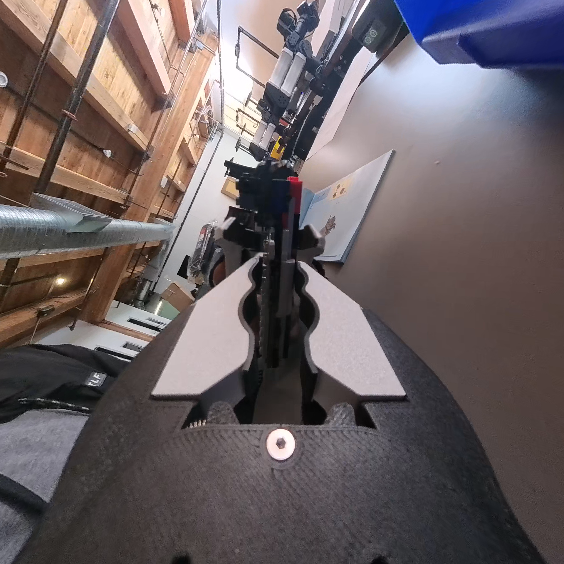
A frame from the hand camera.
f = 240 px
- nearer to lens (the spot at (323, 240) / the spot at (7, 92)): The spot at (323, 240).
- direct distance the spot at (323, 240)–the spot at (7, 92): 4030 mm.
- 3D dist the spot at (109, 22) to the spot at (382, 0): 3651 mm.
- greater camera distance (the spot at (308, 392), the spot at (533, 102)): The spot at (533, 102).
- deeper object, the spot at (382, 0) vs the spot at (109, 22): The spot at (109, 22).
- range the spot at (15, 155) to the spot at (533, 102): 3803 mm.
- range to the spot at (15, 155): 2385 mm.
